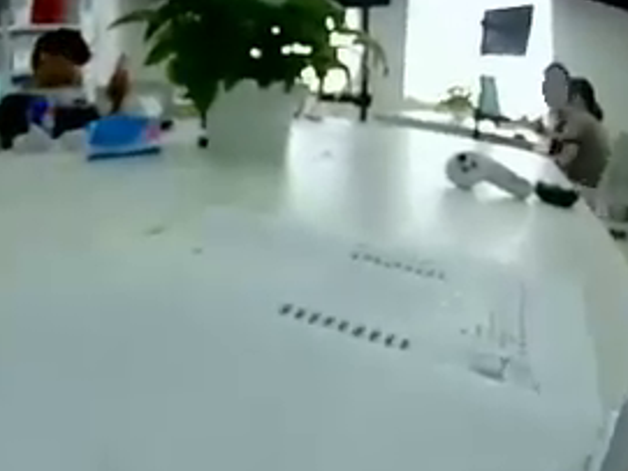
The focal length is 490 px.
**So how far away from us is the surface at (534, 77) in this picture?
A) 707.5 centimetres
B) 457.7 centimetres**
B)

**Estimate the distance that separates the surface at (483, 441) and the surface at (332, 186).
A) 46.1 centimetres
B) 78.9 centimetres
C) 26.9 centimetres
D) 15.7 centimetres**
A)

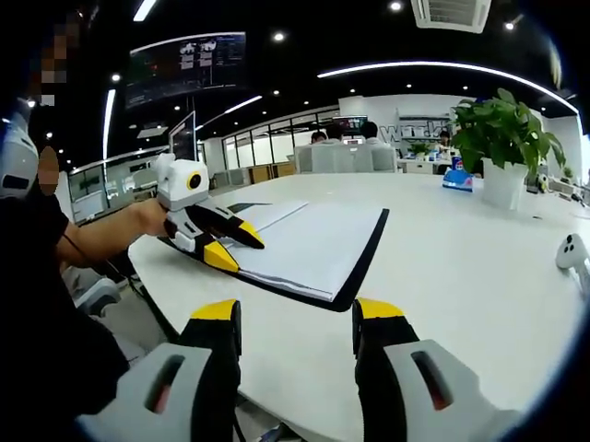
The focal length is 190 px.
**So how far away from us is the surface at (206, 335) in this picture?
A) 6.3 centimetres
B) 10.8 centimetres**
A)

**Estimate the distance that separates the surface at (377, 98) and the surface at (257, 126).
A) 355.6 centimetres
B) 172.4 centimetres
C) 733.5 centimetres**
A)

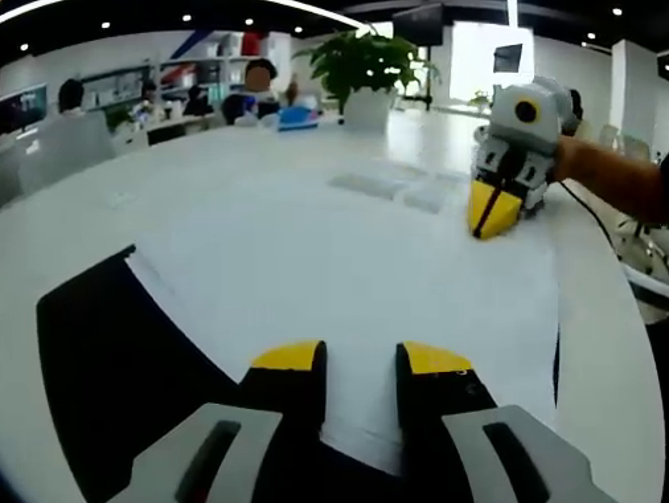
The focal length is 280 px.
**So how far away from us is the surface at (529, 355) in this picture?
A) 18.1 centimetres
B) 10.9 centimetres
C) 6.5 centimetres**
B)

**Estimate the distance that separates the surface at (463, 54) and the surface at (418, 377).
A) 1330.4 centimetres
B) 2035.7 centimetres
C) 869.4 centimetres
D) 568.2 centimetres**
D)

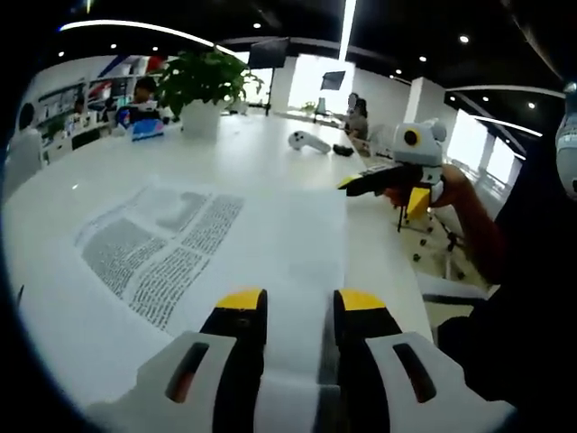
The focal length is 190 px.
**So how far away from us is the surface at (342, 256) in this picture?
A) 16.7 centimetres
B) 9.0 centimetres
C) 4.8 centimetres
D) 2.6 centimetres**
A)

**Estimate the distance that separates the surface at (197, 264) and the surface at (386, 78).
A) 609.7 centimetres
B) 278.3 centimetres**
A)

